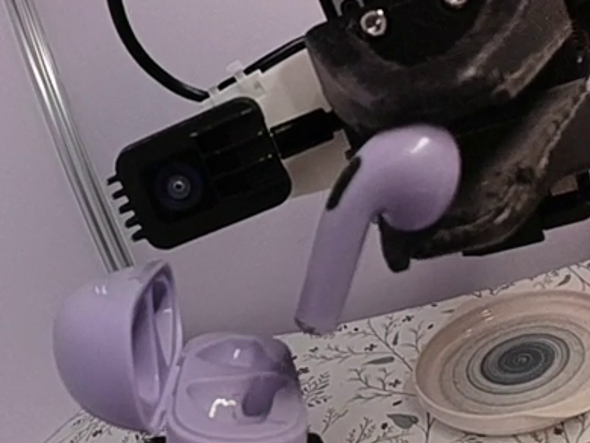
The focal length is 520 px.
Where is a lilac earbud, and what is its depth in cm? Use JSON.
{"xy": [358, 219], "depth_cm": 6.4}
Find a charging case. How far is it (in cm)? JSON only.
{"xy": [235, 437], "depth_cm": 6.1}
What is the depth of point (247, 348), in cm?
9.3
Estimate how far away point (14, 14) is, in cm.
73.9
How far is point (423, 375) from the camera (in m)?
0.407
